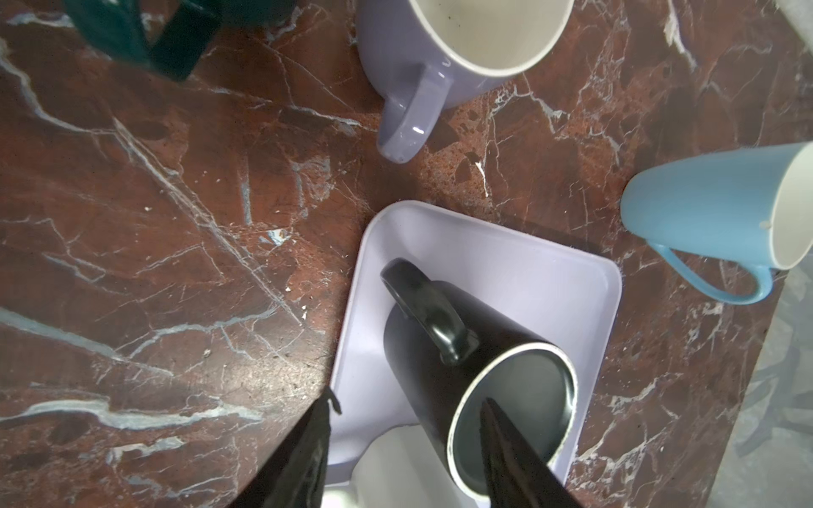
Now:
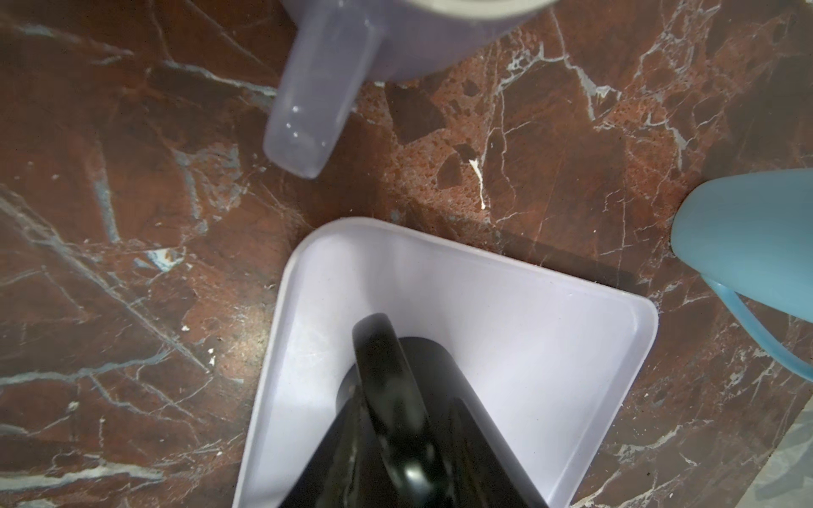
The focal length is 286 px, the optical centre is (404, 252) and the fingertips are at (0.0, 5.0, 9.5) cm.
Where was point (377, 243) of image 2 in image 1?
[420, 219]
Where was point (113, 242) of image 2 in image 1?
[247, 225]
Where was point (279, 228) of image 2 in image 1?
[353, 213]
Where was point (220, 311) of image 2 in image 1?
[312, 276]
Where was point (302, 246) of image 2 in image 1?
[372, 222]
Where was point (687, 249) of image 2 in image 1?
[634, 221]
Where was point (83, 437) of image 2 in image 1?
[210, 380]
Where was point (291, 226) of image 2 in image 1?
[361, 211]
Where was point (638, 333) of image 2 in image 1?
[609, 290]
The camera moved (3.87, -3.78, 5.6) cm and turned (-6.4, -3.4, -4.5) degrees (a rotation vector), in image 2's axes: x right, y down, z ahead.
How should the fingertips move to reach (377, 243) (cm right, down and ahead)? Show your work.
Same point in image 1: (420, 219)
Lens distortion: small
Without the rotation = (420, 219) rotated by (6.4, 3.4, 4.5) degrees = (441, 188)
Shift in x = 441 − 377 = 64 px
Pixels from centre = 441 − 404 = 37 px
Depth = (focal length × move right − pixels from centre × move ahead) / shift = (286 × 3.87 − 37 × 5.6) / 64 = (1106.82 − 207.2) / 64 = 899.62 / 64 = 14.1 cm
Right of the camera = (x − centre x) × depth / focal length = (377 − 404) × 14.1 / 286 = -1.3 cm
Down from the camera = (y − centre y) × depth / focal length = (243 − 252) × 14.1 / 286 = -0.4 cm
Offset = (right, down, depth) − fingertips = (-1.3, -0.4, 14.1) − (0.0, 5.0, 9.5) = (-1.3, -5.4, 4.6) cm
Between the fingers? no
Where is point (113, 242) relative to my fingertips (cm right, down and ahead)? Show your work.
Same point in image 1: (247, 225)
Lens distortion: small
Without the rotation = (247, 225) rotated by (6.4, 3.4, 4.5) degrees = (269, 182)
Shift in x = 269 − 113 = 156 px
Pixels from centre = 269 − 404 = -135 px
Depth = (focal length × move right − pixels from centre × move ahead) / shift = (286 × 3.87 − (-135) × 5.6) / 156 = (1106.82 − (-756)) / 156 = 1862.82 / 156 = 11.9 cm
Right of the camera = (x − centre x) × depth / focal length = (113 − 404) × 11.9 / 286 = -12.1 cm
Down from the camera = (y − centre y) × depth / focal length = (242 − 252) × 11.9 / 286 = -0.4 cm
Offset = (right, down, depth) − fingertips = (-12.1, -0.4, 11.9) − (0.0, 5.0, 9.5) = (-12.1, -5.4, 2.4) cm
Between the fingers? no
